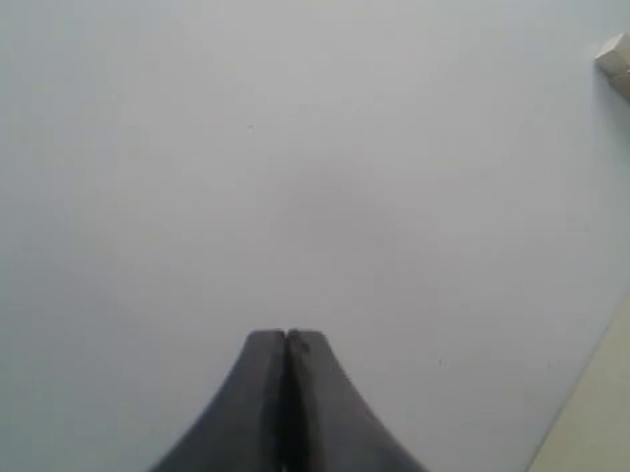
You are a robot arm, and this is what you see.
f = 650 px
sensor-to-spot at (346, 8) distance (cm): 81.9
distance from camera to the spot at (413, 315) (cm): 78.9
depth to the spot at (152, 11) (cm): 72.4
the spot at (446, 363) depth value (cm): 79.7
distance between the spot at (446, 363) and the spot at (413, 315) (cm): 7.0
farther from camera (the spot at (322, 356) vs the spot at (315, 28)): spot at (315, 28)
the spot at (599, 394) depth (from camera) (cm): 82.1
